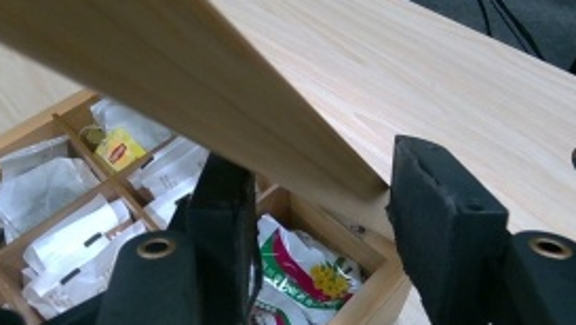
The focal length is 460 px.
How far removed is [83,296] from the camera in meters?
0.216

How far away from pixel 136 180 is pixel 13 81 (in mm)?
249

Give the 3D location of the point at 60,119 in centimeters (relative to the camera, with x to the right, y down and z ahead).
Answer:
(-14.2, -2.7, 28.2)

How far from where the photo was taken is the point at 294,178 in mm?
84

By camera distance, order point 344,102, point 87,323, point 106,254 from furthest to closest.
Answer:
point 344,102
point 106,254
point 87,323

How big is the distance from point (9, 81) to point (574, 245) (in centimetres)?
47.2

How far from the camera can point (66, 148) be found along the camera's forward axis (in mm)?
284

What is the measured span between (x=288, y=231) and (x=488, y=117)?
0.735ft

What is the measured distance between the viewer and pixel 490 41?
1.438ft

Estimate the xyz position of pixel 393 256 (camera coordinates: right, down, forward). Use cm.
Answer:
(5.0, 4.4, 21.9)

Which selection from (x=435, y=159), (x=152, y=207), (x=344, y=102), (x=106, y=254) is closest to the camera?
(x=435, y=159)

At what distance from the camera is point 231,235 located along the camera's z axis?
73 mm

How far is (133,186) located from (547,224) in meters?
0.270

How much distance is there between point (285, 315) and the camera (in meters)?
0.209

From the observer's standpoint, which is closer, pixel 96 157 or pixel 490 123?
pixel 96 157

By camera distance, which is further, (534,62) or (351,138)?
(534,62)

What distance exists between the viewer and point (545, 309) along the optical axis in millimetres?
57

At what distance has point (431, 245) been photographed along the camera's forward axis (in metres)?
0.081

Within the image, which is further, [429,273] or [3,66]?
[3,66]

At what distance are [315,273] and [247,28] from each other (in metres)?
0.302

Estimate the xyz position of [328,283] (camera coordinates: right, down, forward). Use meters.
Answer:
(0.019, 0.059, 0.226)

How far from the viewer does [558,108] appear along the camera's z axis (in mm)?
380

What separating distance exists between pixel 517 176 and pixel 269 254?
0.208 metres
